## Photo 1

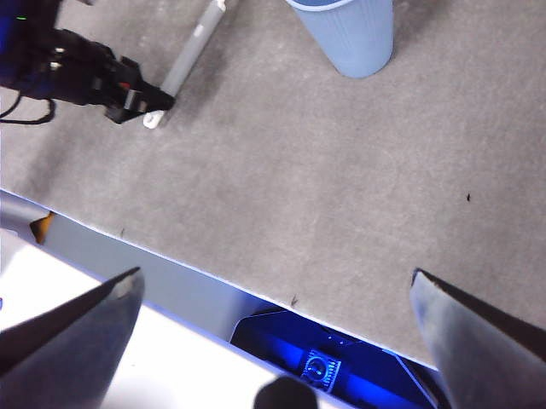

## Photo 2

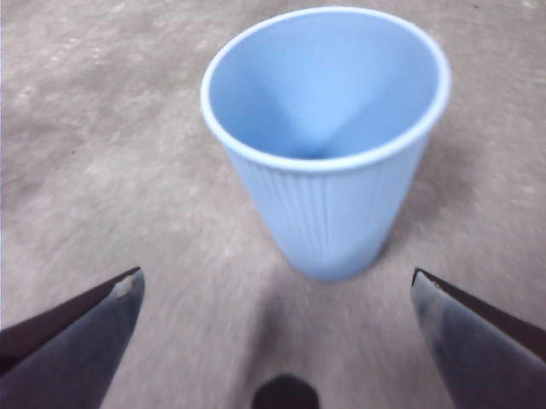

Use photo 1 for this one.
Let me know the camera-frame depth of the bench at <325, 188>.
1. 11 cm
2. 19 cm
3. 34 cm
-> 3
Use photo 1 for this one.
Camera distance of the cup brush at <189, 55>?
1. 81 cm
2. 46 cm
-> 2
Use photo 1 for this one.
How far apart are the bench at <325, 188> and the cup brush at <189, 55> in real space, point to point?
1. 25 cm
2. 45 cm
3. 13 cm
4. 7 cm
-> 1
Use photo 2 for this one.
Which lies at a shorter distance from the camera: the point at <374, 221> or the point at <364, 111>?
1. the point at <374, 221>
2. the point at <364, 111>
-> 1
